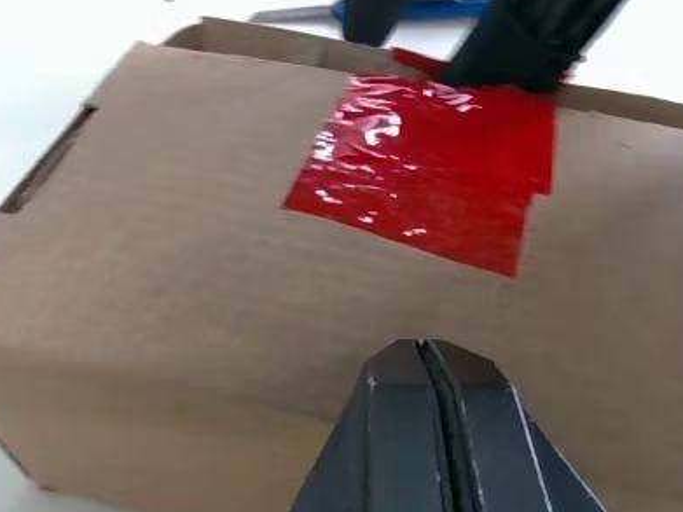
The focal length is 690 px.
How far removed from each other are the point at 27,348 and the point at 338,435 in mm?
59

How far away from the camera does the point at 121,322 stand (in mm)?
105

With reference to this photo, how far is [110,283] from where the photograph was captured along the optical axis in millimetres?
118

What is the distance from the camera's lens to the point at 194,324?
0.355 feet

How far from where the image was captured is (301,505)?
0.07 m

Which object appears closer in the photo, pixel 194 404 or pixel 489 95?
pixel 194 404

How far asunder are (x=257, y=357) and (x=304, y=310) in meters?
0.01

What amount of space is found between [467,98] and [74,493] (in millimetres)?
118

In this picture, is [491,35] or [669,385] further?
[491,35]

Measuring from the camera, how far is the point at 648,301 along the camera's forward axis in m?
0.12

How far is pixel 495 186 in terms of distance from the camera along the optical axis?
0.14 m

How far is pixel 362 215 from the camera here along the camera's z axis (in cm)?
12.7

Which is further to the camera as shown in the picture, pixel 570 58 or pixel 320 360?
pixel 570 58

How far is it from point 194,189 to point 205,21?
0.182ft

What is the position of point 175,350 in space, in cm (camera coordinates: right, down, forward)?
(-2.4, 1.4, 10.0)

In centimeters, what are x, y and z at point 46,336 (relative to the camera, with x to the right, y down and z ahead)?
(-4.6, 1.3, 10.8)

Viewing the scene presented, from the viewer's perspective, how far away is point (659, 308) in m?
0.12

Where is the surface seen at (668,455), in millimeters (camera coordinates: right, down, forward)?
(48, 29, 97)

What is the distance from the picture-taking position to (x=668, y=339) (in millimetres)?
111

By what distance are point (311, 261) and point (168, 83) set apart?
0.06 m

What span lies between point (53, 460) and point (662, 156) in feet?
0.46
